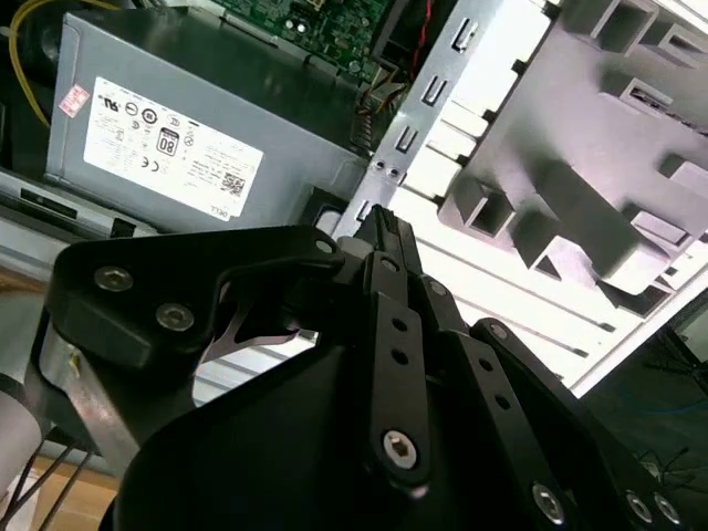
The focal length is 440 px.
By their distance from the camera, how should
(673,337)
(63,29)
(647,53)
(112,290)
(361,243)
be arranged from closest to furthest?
1. (112,290)
2. (361,243)
3. (63,29)
4. (647,53)
5. (673,337)

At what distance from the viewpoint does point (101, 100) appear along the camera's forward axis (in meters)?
0.193

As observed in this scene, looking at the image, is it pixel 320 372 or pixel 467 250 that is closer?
pixel 320 372

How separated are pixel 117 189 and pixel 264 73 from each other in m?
0.100

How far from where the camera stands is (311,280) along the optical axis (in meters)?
0.111

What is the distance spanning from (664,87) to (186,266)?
1.227 ft

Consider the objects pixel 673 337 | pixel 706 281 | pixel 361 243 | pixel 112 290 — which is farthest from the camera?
pixel 673 337

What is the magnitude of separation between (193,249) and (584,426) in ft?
0.302

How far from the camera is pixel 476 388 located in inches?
3.36

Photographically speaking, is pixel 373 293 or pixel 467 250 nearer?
pixel 373 293

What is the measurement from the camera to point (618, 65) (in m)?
0.313

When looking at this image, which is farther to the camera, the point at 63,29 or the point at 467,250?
the point at 467,250

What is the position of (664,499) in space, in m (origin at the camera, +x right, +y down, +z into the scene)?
(0.060, 0.045, 0.083)

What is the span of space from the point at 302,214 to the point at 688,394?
200.7 centimetres

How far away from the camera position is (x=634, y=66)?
0.313 m

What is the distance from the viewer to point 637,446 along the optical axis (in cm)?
181.1

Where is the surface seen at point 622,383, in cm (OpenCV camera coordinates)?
(100.0, 45.0, 160.9)

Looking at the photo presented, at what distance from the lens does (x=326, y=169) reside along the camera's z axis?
0.675ft

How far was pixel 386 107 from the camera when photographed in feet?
0.858

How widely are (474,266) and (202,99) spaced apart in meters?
0.297

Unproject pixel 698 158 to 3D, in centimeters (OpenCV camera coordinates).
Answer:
(27.6, -8.2, 34.5)

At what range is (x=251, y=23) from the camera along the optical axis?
0.998 feet

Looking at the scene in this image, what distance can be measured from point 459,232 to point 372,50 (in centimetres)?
24.3
